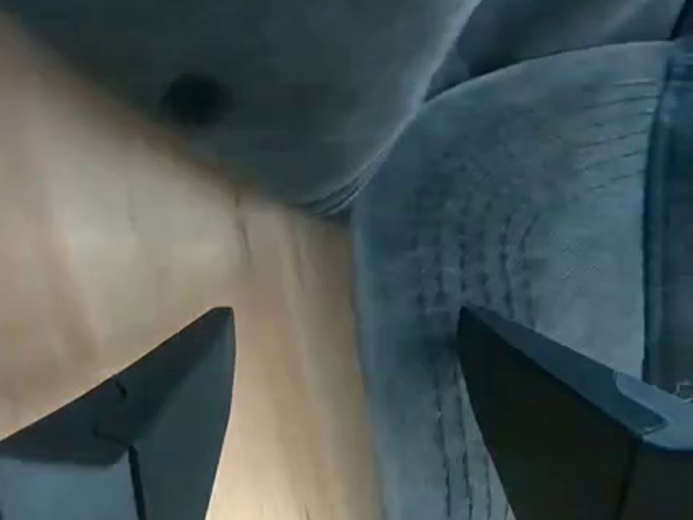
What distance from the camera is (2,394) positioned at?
9.3 cm

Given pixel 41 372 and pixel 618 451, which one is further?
pixel 41 372

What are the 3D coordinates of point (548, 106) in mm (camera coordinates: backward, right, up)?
(-138, 51, 39)

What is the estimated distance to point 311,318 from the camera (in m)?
0.127

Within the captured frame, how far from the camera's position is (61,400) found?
92 mm

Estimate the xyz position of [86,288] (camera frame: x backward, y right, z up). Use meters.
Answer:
(-0.095, -0.048, -0.005)

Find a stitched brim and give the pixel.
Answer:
(445, 313)

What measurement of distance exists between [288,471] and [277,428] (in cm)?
1.2

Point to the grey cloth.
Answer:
(527,232)

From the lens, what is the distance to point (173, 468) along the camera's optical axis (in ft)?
0.225

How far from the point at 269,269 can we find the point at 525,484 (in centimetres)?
6.5

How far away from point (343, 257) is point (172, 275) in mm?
46

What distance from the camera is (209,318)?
9.7 centimetres

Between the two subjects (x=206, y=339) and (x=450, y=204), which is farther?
(x=450, y=204)

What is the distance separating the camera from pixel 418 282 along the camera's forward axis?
0.400 feet

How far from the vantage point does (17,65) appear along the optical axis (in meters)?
0.085

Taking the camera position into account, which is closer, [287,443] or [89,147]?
[89,147]

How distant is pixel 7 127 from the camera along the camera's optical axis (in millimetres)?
88

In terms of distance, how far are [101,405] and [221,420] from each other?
0.096ft
